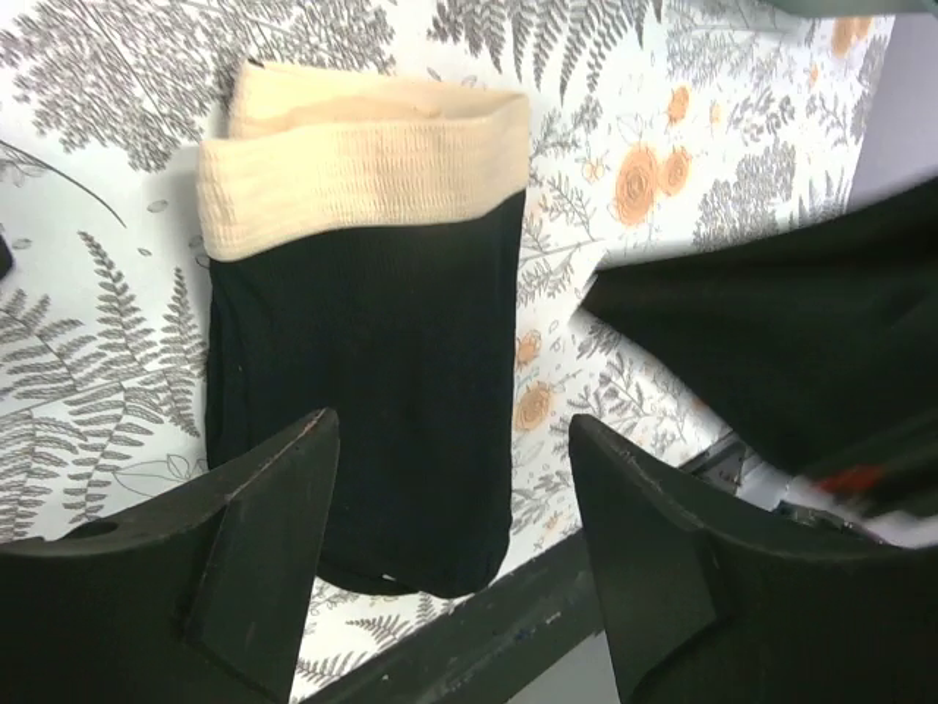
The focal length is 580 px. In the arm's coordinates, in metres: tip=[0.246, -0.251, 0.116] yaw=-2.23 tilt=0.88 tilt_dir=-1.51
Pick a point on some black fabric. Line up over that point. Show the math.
Black fabric: at (383, 326)
Going straight down, the gripper lands at: (292, 345)
Error right in the picture ≈ 0.036 m
Error up in the picture ≈ 0.003 m
Picture right, in the arm's axes = (cos(yaw), sin(yaw)) = (cos(-2.23), sin(-2.23)) = (-0.612, -0.790)
Picture up, in the arm's axes = (-sin(yaw), cos(yaw)) = (0.790, -0.612)
Move = error right · picture right + error up · picture up = 0.036 · (-0.612, -0.790) + 0.003 · (0.790, -0.612) = (-0.020, -0.030) m
Target = tip + move = (0.246, -0.251) + (-0.020, -0.030) = (0.226, -0.281) m
Length of the move = √((-0.020)² + (-0.030)²) = 0.036 m
Lined up already (within 0.02 m)? 0.036 ≥ 0.02, so no
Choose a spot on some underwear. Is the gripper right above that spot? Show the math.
Underwear: at (362, 197)
Going straight down, the gripper lands at: (292, 345)
Error right in the picture ≈ 0.022 m
Error up in the picture ≈ 0.053 m
Picture right, in the arm's axes = (cos(yaw), sin(yaw)) = (cos(-2.23), sin(-2.23)) = (-0.612, -0.790)
Picture up, in the arm's axes = (-sin(yaw), cos(yaw)) = (0.790, -0.612)
Move = error right · picture right + error up · picture up = 0.022 · (-0.612, -0.790) + 0.053 · (0.790, -0.612) = (0.028, -0.050) m
Target = tip + move = (0.246, -0.251) + (0.028, -0.050) = (0.274, -0.301) m
Length of the move = √(0.028² + (-0.050)²) = 0.057 m
Lined up (within 0.02 m)? 0.057 ≥ 0.02, so no
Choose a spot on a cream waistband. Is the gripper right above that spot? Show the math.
Cream waistband: at (330, 150)
Going straight down, the gripper lands at: (292, 345)
Error right in the picture ≈ 0.010 m
Error up in the picture ≈ 0.067 m
Picture right, in the arm's axes = (cos(yaw), sin(yaw)) = (cos(-2.23), sin(-2.23)) = (-0.612, -0.790)
Picture up, in the arm's axes = (-sin(yaw), cos(yaw)) = (0.790, -0.612)
Move = error right · picture right + error up · picture up = 0.010 · (-0.612, -0.790) + 0.067 · (0.790, -0.612) = (0.047, -0.049) m
Target = tip + move = (0.246, -0.251) + (0.047, -0.049) = (0.293, -0.300) m
Length of the move = √(0.047² + (-0.049)²) = 0.068 m
Lined up (within 0.02 m)? 0.068 ≥ 0.02, so no
